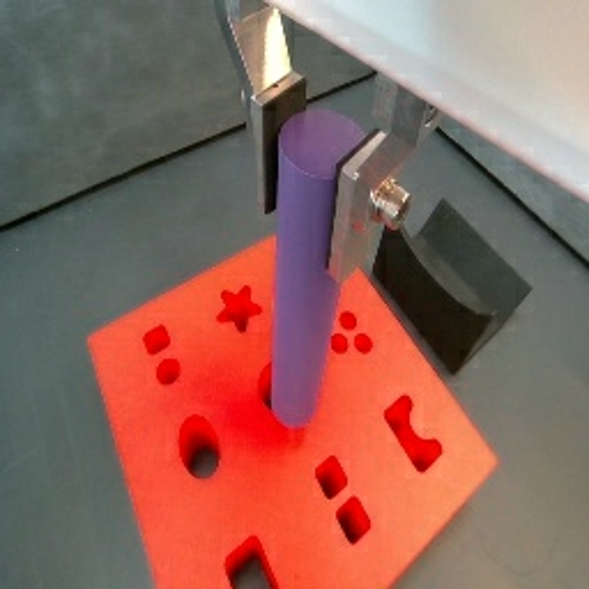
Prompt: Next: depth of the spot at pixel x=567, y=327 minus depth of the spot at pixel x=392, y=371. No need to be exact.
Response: ~95 mm

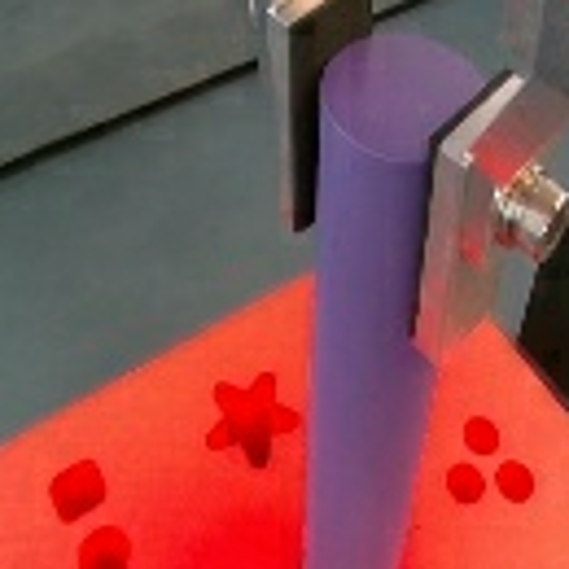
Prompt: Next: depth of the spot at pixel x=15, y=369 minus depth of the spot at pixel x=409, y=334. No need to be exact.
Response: ~214 mm

